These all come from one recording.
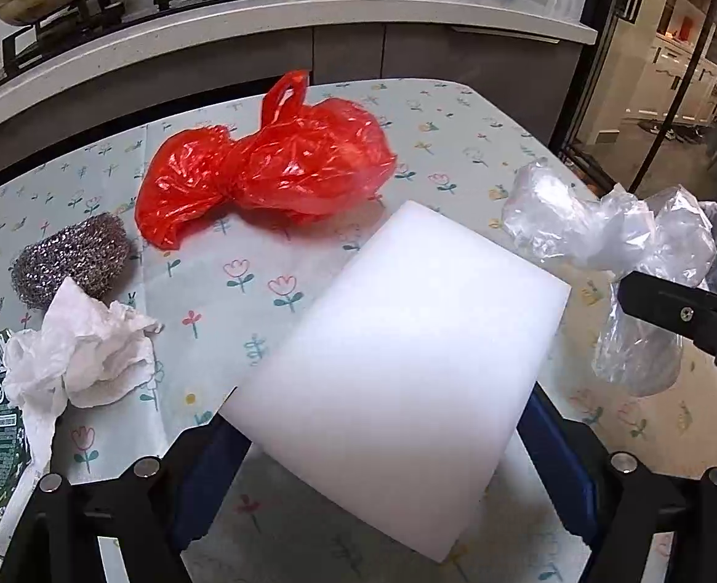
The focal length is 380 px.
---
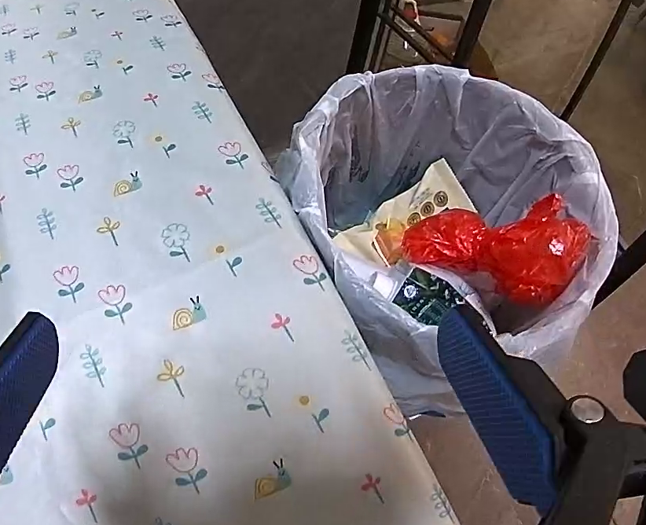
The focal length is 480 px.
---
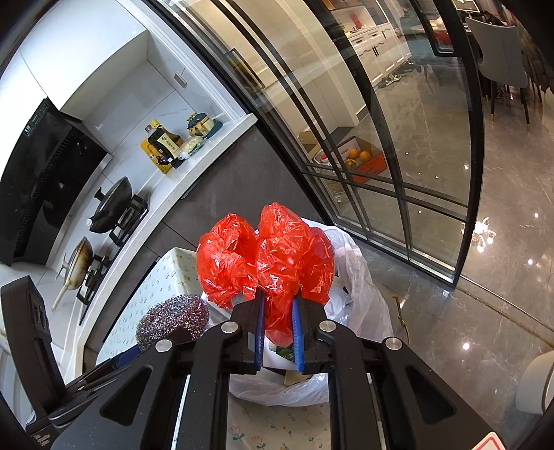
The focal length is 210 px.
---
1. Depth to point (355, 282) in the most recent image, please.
The camera is 7.6 inches from point (355, 282) in the most recent image.
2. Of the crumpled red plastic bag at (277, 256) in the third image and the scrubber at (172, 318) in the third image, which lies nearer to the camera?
Should be the crumpled red plastic bag.
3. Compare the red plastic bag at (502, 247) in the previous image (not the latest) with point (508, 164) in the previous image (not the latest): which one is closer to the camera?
Closer: the red plastic bag at (502, 247) in the previous image (not the latest)
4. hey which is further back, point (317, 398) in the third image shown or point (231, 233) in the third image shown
Point (317, 398) in the third image shown, by depth.
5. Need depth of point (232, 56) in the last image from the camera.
Depth: 23.0 inches.
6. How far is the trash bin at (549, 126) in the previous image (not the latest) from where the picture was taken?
Approximately 14.6 inches.
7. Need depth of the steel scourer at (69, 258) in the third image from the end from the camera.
That's 5.9 inches.
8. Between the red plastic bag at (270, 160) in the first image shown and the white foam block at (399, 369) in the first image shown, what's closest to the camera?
It looks like the white foam block is nearer.
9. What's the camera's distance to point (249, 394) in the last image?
Looks like 7.3 inches.
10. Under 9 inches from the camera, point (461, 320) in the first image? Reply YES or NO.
YES
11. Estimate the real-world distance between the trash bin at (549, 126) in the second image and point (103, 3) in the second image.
16.9 inches or so.
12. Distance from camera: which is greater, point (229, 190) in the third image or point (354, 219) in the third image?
Point (354, 219) in the third image, I'd say.
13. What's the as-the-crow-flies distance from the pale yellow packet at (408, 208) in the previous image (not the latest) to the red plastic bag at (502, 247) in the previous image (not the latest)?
Straight line: 5.9 inches.
